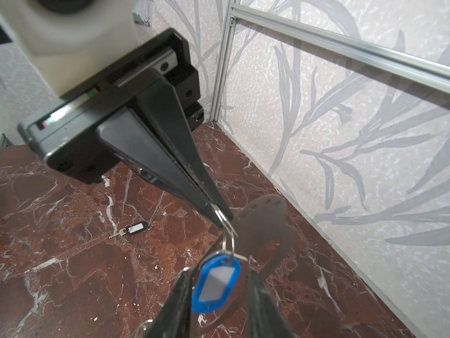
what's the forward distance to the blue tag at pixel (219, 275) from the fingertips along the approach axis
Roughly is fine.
Counting only the direction the gripper points, the blue tag at pixel (219, 275) is ahead of the jaw tips by 8 millimetres.
